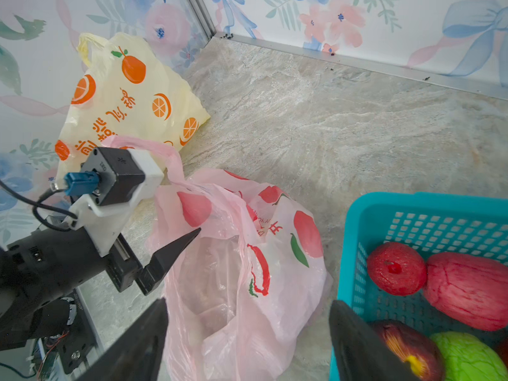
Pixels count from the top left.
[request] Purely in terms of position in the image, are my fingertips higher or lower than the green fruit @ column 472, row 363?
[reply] higher
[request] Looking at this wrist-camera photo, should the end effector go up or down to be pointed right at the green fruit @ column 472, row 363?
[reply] down
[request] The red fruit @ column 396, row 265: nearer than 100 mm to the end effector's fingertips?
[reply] no
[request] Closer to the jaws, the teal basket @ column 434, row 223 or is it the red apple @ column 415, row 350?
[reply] the red apple
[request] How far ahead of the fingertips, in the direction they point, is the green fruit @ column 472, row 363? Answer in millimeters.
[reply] approx. 50 mm
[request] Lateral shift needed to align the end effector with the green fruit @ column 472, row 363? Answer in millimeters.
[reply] 203 mm right
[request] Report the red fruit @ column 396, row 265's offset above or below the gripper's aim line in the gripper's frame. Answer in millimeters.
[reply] 99 mm down
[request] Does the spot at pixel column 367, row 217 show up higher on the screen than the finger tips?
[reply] yes
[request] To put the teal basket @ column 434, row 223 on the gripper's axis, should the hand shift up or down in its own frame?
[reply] down
